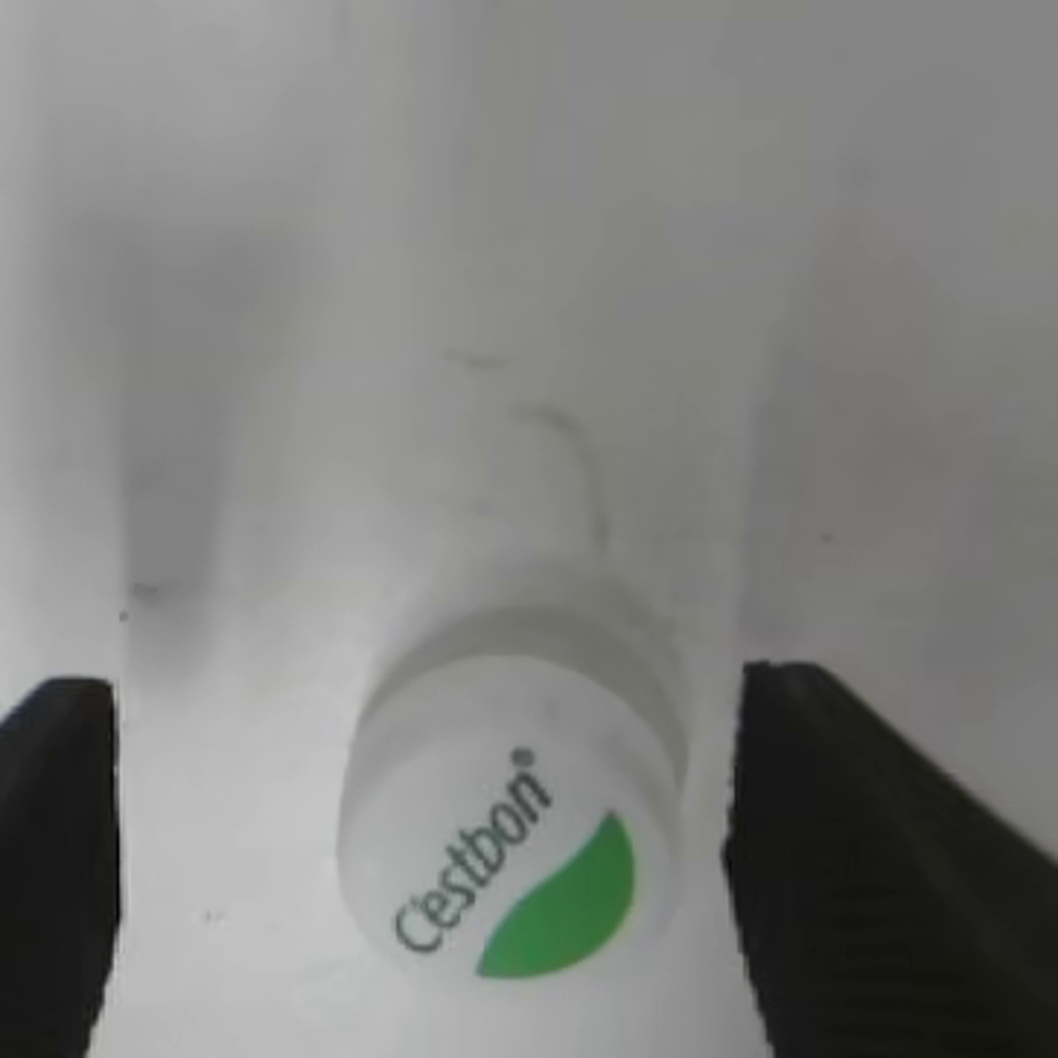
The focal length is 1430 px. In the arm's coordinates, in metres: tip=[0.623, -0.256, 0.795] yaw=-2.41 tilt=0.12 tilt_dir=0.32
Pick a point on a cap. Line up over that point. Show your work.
Cap: pixel (511, 826)
Spot straight below the gripper: (429, 780)
Error right in the image ≈ 0.007 m
Error up in the image ≈ -0.004 m
Image right, in the arm's axes = (cos(yaw), sin(yaw)) = (cos(-2.41), sin(-2.41)) = (-0.744, -0.668)
Image up, in the arm's axes = (-sin(yaw), cos(yaw)) = (0.668, -0.744)
Move = error right × image right + error up × image up = 0.007 × (-0.744, -0.668) + (-0.004) × (0.668, -0.744) = (-0.008, -0.002) m
Goal = tip + move = (0.623, -0.256) + (-0.008, -0.002) = (0.615, -0.258) m
Length of the move = √((-0.008)² + (-0.002)²) = 0.008 m
Lined up to begin with (within 0.02 m)? 0.008 < 0.02, so yes
